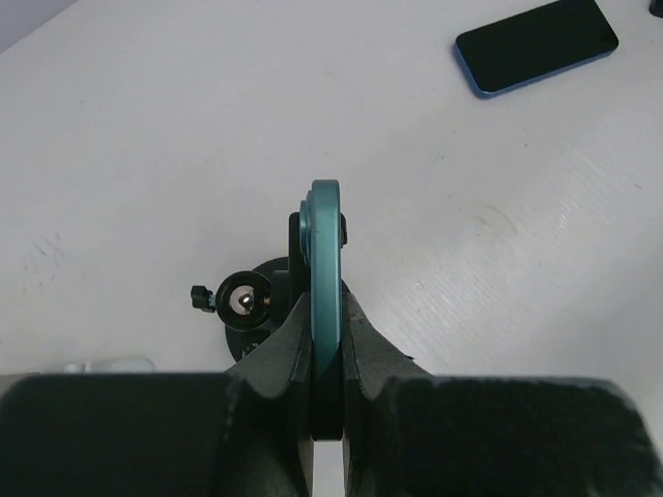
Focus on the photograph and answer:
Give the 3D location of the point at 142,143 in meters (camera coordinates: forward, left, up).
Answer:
(0.399, 0.189, 0.110)

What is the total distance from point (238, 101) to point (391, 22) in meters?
0.175

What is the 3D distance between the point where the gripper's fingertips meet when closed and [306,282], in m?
0.017

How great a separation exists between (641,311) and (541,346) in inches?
3.52

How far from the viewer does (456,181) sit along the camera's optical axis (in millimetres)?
369

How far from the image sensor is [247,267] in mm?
364

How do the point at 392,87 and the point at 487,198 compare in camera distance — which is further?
the point at 392,87

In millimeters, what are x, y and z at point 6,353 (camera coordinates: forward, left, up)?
(362, 295, -89)

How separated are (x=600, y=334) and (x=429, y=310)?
14.1 centimetres

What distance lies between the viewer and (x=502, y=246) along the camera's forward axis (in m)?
0.354

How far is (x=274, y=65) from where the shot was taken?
40.8cm

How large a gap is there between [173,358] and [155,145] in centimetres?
20.6

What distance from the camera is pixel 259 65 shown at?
41.0cm

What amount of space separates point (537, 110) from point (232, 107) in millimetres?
293

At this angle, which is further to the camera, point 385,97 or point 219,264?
point 385,97

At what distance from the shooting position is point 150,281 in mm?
367

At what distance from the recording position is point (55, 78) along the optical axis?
0.423 m

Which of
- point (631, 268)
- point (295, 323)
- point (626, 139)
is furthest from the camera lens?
point (626, 139)

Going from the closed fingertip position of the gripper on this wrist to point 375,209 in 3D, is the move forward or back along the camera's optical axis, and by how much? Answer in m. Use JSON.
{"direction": "forward", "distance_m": 0.219}

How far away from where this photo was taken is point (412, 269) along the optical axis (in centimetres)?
35.4

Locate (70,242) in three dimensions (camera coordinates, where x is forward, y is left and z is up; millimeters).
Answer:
(381, 249, 12)

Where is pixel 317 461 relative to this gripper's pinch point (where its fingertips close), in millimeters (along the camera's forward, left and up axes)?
(176, 12, -149)

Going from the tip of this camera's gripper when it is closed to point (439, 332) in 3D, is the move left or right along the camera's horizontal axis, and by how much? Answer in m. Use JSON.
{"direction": "right", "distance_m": 0.091}

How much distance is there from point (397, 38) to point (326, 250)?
1.229 ft

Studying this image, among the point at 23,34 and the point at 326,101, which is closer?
the point at 326,101

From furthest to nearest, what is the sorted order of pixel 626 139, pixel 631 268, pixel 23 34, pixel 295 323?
pixel 23 34 → pixel 626 139 → pixel 631 268 → pixel 295 323

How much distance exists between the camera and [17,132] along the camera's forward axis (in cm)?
41.2
